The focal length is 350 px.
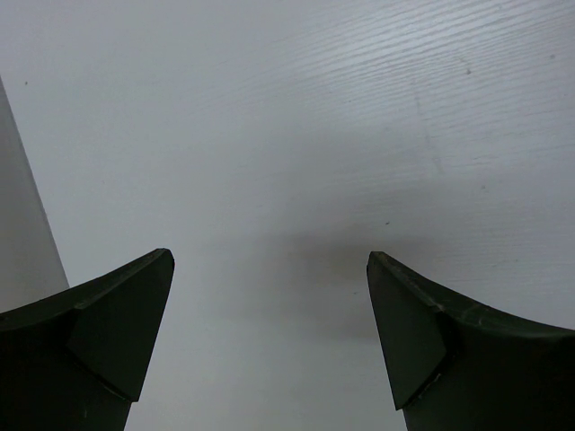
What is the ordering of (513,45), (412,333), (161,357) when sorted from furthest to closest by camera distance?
(161,357) → (513,45) → (412,333)

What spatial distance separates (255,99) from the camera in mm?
261

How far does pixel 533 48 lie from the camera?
202 mm

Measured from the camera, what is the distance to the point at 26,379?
0.219 ft

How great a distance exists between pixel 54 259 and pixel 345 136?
333 millimetres

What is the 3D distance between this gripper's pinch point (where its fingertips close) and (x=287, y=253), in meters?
0.14

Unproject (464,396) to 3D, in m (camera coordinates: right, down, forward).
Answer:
(0.038, 0.036, 0.072)

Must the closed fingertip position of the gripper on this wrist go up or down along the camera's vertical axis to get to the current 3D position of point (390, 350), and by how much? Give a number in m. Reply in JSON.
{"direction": "down", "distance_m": 0.028}

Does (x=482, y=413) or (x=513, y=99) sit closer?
(x=482, y=413)

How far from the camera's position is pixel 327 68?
240 mm

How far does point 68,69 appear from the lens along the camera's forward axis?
306 mm

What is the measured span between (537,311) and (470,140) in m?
0.13

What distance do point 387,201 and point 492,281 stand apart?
0.296ft

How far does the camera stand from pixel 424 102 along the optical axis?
0.23 metres

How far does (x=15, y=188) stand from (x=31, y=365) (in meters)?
0.38

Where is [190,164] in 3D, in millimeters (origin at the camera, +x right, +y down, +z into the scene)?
(-74, -45, 291)

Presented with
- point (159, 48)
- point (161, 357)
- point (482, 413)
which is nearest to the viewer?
point (482, 413)

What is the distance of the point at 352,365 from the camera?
29.1cm

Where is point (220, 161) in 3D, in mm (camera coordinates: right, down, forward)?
(-48, -46, 282)

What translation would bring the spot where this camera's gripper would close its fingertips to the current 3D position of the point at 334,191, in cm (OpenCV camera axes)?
(4.5, -3.7, 11.1)

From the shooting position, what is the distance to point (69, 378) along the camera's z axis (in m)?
0.08

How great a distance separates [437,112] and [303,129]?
0.296 feet

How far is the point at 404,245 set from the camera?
0.832ft

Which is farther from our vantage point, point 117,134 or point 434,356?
point 117,134

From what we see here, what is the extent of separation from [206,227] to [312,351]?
139mm

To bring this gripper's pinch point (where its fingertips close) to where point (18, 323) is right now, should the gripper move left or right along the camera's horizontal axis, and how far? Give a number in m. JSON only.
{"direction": "left", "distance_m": 0.048}

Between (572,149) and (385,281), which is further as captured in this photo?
(572,149)
